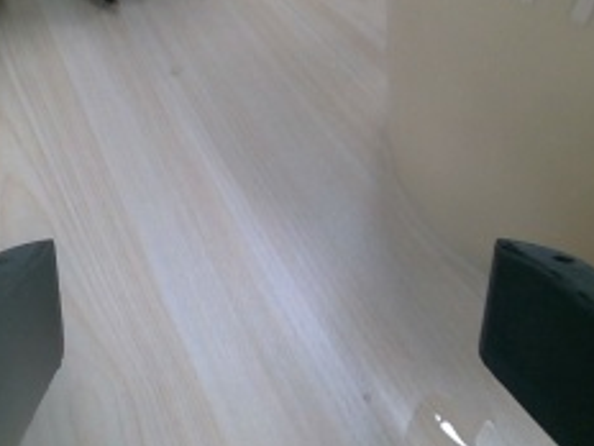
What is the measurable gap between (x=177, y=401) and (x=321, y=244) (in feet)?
0.219

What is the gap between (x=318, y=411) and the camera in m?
0.154

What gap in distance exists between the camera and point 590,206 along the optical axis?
13.2 centimetres

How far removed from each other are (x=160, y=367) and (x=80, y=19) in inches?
7.11

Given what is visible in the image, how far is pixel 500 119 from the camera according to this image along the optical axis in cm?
13.0

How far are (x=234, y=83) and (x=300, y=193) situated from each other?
6.2 cm

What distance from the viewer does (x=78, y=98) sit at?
0.746 feet

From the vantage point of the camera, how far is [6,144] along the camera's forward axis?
0.216m

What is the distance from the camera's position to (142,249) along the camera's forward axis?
185 mm

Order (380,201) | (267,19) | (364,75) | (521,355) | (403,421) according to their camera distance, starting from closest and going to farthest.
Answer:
(521,355), (403,421), (380,201), (364,75), (267,19)

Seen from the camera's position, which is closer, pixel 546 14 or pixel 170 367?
pixel 546 14

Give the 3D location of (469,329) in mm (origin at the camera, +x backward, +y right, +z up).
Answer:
(-166, 49, -31)

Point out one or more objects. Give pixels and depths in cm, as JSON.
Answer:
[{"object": "table", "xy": [449, 426], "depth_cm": 15.2}, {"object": "canister wall", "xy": [577, 108], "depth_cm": 11.4}]

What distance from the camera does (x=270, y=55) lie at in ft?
0.768

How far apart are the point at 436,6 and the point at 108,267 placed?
0.412 feet

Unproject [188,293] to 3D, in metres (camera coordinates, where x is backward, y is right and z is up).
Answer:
(-0.176, -0.035, -0.023)

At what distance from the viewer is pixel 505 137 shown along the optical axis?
132 mm

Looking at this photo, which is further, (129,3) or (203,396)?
(129,3)
